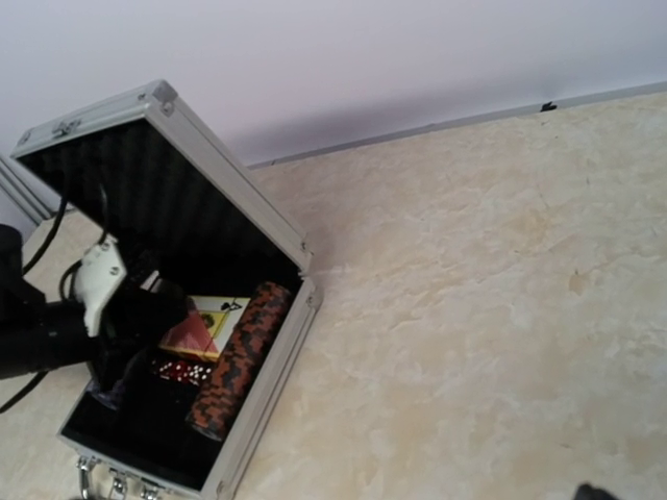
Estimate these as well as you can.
Measure the surface at (504, 205) to the surface at (526, 244), straight line. About 5.4 centimeters apart.
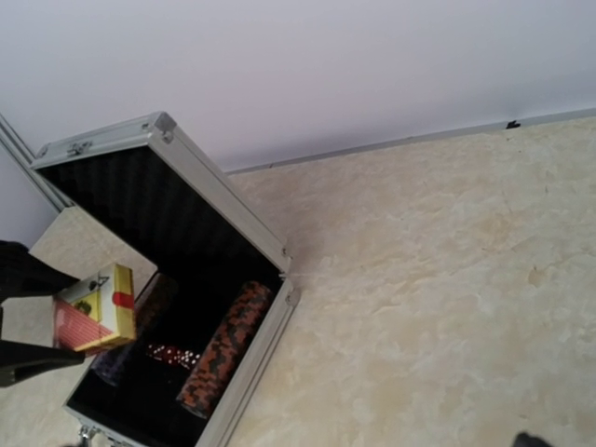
Measure the surface at (481, 413) to the surface at (563, 45), straight line. About 42.4 centimeters apart.
